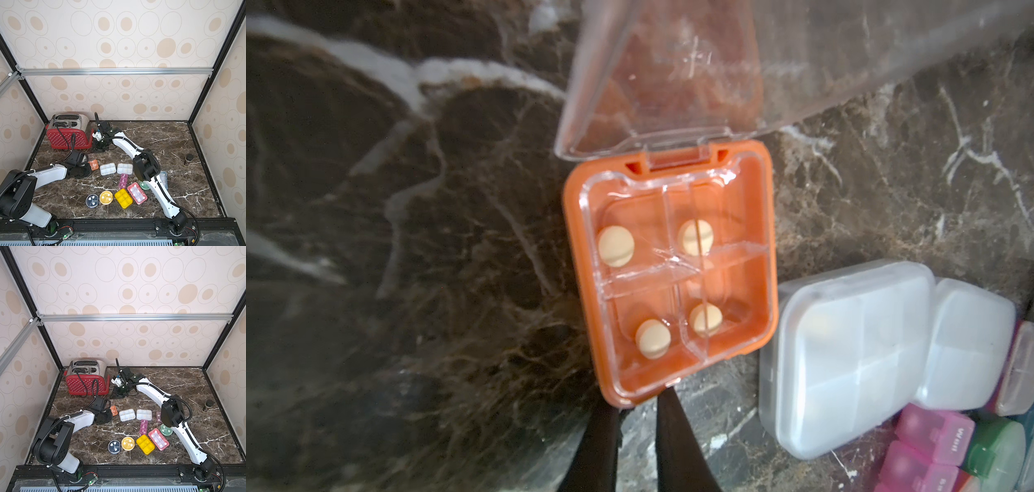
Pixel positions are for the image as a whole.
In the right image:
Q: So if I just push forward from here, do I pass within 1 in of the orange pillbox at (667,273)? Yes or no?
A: no
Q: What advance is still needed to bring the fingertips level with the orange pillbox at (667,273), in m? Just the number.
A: 0.012
